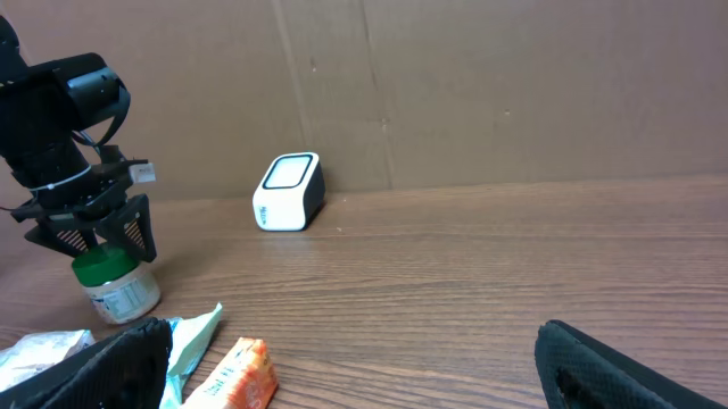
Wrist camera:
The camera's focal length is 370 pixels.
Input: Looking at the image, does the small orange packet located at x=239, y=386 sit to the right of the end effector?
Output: No.
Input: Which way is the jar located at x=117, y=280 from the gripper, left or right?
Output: left
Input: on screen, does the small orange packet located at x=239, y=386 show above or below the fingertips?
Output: Below.
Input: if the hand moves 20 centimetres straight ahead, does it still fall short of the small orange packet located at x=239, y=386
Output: No.
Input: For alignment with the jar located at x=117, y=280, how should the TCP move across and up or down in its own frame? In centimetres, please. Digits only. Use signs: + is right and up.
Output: [-27.5, -17.8]
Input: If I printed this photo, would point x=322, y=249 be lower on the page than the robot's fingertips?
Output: No.
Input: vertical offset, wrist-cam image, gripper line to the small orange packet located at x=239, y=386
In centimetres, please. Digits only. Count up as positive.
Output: -16.1
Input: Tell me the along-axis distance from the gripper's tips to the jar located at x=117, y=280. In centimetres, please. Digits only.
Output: 26.4
